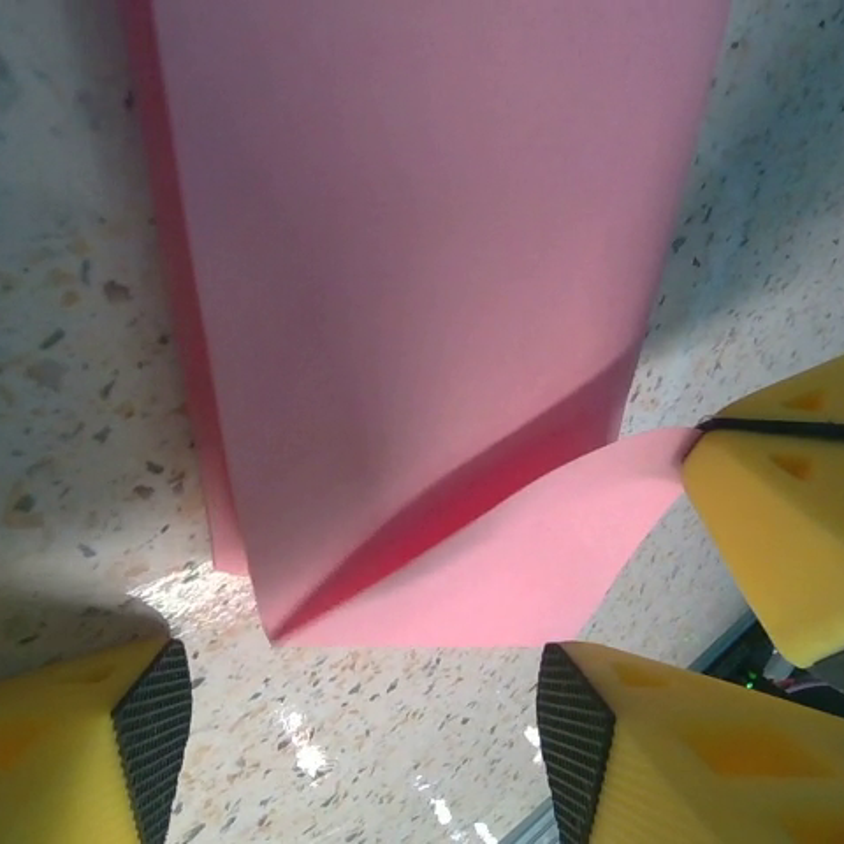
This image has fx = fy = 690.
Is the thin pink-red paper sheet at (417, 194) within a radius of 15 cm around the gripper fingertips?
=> Yes
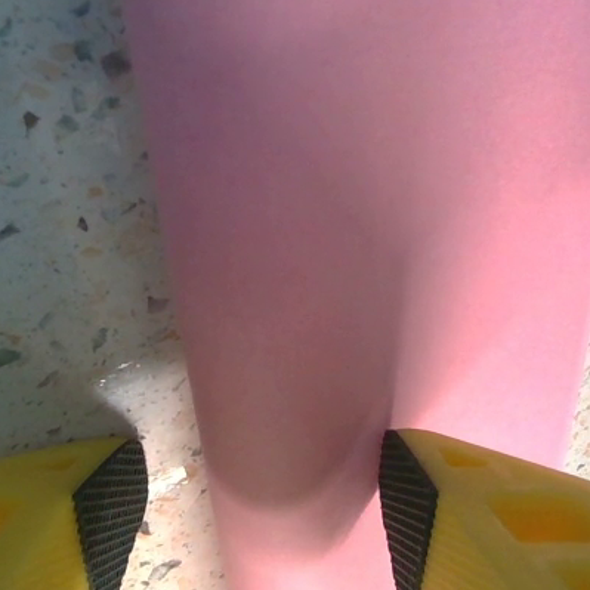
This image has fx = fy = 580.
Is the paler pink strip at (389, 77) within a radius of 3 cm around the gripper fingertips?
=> No
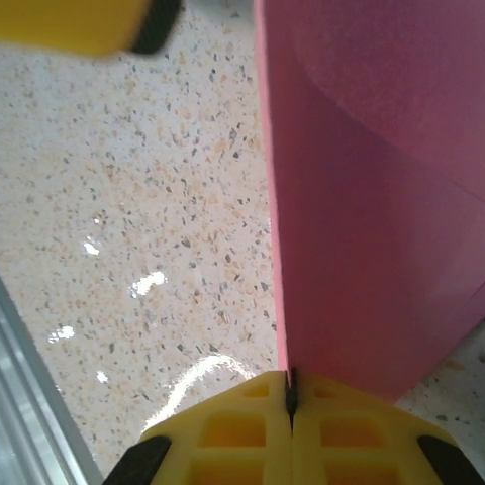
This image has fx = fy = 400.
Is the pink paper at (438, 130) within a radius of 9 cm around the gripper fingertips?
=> Yes
